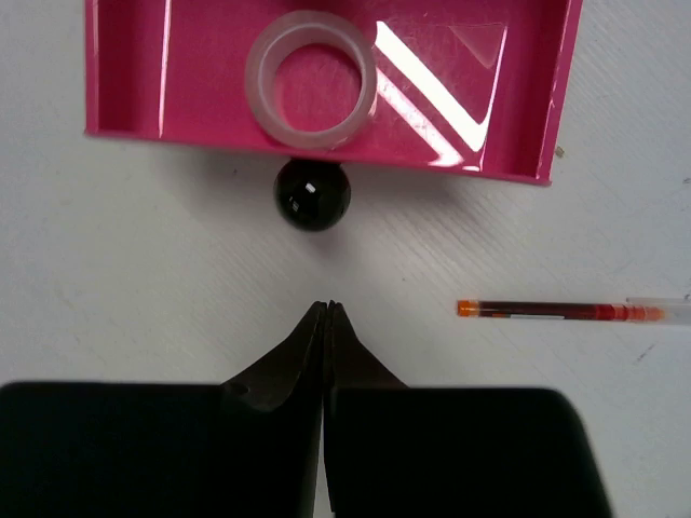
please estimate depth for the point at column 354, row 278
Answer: 25.1 cm, roughly.
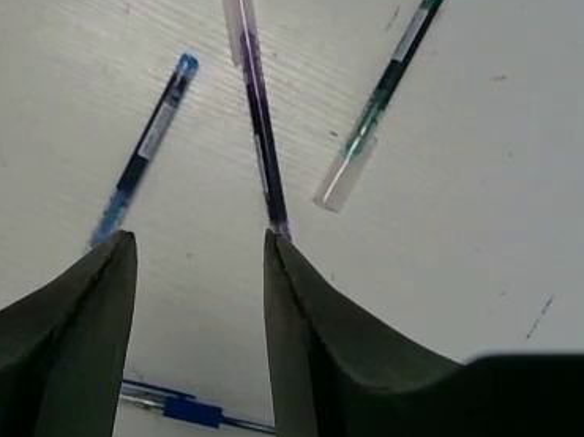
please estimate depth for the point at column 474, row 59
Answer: 33.2 cm, roughly.
